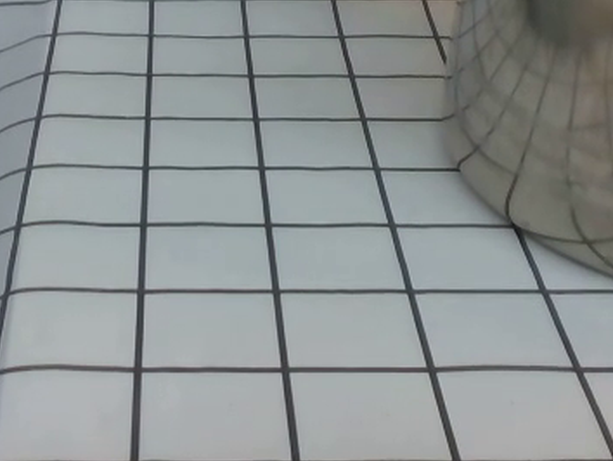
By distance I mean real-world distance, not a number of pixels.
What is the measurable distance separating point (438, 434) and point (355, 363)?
38 millimetres

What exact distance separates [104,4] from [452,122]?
20.5cm

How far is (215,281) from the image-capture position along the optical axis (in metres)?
0.373

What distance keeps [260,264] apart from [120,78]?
0.148 meters

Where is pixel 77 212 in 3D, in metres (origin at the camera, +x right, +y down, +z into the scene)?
(-0.090, -0.007, 0.400)

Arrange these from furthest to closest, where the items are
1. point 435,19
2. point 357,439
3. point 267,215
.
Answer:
point 435,19 → point 267,215 → point 357,439

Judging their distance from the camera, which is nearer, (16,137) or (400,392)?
(400,392)

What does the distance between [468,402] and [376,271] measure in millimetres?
69

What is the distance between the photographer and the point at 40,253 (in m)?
0.378

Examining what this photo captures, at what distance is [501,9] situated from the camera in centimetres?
38.4

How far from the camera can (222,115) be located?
0.464 metres

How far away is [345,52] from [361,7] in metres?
0.047

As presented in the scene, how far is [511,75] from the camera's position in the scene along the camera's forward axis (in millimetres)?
387

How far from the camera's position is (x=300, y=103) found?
1.565 feet

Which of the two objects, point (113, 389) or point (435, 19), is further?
point (435, 19)

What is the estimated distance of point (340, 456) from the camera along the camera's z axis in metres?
0.313

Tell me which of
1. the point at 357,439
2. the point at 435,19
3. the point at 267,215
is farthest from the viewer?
the point at 435,19

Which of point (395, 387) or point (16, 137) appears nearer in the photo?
point (395, 387)

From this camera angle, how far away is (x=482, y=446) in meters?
0.321

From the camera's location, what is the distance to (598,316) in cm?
37.5

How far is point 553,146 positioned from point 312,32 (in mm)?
187

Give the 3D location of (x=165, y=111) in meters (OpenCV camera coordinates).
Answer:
(-0.063, -0.053, 0.463)

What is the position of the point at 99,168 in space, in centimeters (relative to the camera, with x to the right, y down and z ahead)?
(-8.5, -2.6, 42.4)
